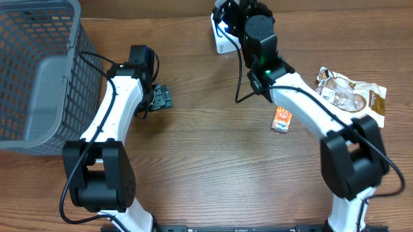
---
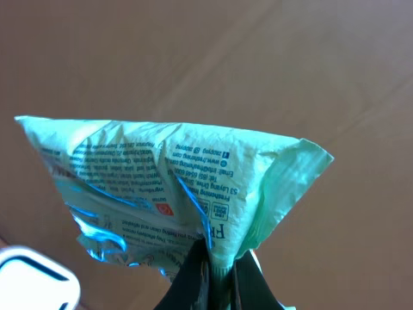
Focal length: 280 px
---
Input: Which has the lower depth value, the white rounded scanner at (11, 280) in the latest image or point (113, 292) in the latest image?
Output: white rounded scanner at (11, 280) in the latest image
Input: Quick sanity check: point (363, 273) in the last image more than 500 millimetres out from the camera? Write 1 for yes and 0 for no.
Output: 0
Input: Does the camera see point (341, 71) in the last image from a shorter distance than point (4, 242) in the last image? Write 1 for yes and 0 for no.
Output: 1
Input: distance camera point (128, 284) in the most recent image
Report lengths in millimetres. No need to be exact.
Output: 368
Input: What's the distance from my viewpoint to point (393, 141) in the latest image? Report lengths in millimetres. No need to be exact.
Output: 255
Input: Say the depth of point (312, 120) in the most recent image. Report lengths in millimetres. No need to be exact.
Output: 265
